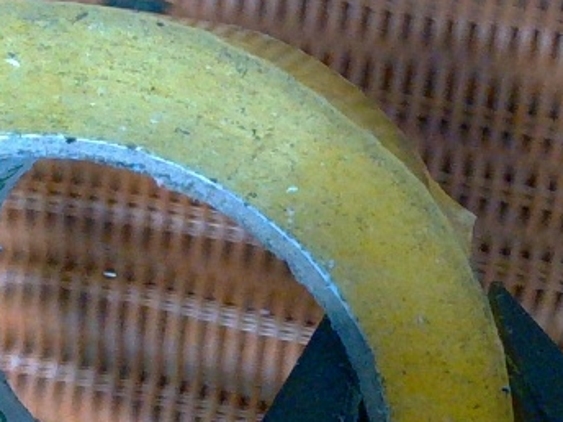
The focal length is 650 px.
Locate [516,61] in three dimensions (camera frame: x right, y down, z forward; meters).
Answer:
(0.058, -0.037, 0.154)

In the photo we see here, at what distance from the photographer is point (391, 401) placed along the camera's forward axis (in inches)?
3.01

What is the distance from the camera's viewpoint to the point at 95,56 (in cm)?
7.1

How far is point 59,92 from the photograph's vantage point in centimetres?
7.2

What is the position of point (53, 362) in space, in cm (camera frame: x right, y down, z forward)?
(-5.8, 3.8, 17.6)

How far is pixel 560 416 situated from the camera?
0.224ft

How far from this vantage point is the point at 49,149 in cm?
7.4

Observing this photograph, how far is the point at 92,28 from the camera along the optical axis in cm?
7.1

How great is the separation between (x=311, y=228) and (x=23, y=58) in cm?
3.6

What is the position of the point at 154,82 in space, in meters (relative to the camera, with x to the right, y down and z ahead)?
(-0.014, -0.014, 0.071)

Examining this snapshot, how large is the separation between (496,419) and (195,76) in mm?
52

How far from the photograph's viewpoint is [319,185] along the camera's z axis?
0.071 metres

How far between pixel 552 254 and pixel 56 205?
12.6 cm

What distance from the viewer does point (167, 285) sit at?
17.2 centimetres

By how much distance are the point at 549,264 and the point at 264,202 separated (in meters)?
0.110

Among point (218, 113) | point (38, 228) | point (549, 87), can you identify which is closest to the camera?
point (218, 113)

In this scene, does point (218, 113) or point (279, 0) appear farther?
point (279, 0)

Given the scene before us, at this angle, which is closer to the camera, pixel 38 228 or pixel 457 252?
pixel 457 252

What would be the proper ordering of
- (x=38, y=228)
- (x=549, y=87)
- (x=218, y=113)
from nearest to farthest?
(x=218, y=113) → (x=549, y=87) → (x=38, y=228)

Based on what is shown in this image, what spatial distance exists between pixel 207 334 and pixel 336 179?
109 millimetres

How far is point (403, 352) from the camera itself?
0.075 m

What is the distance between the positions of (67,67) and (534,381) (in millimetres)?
62

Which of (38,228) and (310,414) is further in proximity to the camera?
(38,228)
